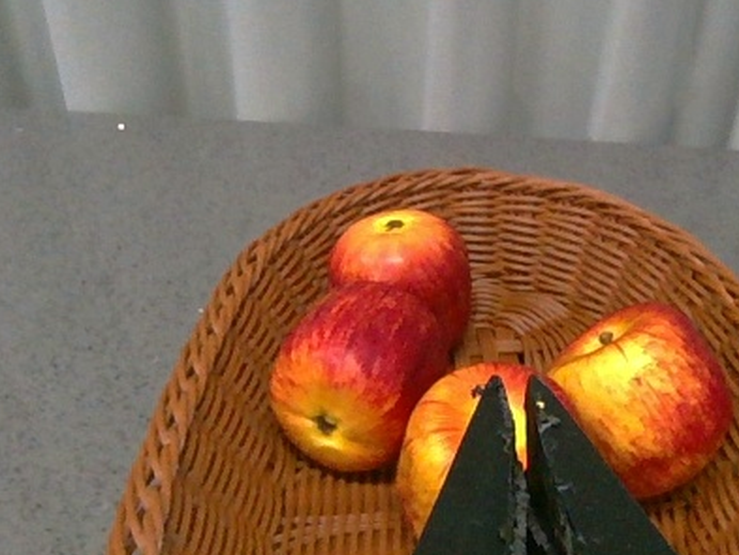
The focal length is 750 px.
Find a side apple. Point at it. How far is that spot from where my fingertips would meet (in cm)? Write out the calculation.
Where the fingertips would meet: at (497, 389), depth ~ 10.2 cm
Side apple: at (414, 249), depth ~ 33.6 cm
Ahead = object depth - fingertip depth = 33.6 - 10.2 = 23.4 cm
Right of the fingertips ~ -1.7 cm
Down from the fingertips ~ -1.3 cm
Total distance = sqrt(ahead**2 + right**2 + down**2) = sqrt(23.4**2 + (-1.7)**2 + (-1.3)**2) = 23.5 cm
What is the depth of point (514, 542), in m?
0.07
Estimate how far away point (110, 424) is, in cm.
34.3
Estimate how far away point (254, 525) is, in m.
0.27
